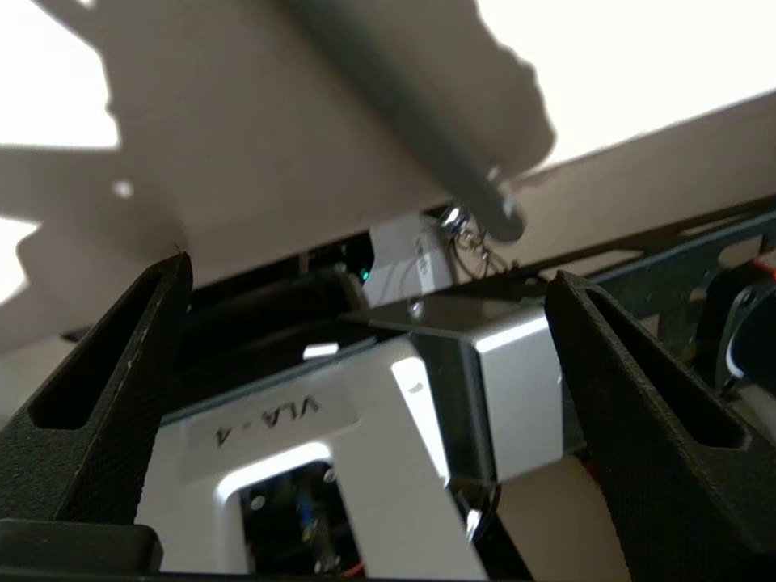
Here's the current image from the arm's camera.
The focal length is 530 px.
How much does the white label at pixel (265, 423) measure along its longest side (mm)? Leave out the unit.
99

What distance separates the white label at pixel (265, 423) from the camera (mm)? Leave out the unit.
300

